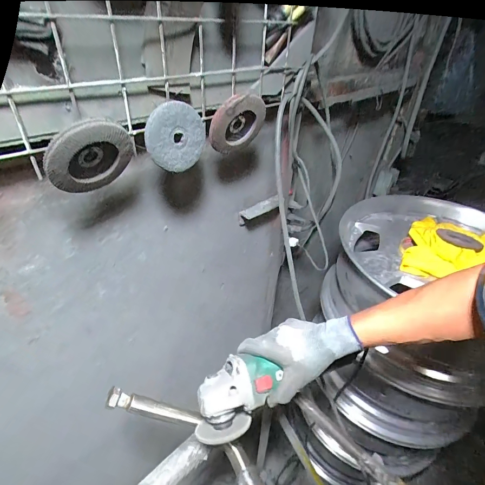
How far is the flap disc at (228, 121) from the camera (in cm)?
47.2
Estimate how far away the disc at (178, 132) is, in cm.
41.0
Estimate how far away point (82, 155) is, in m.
0.33
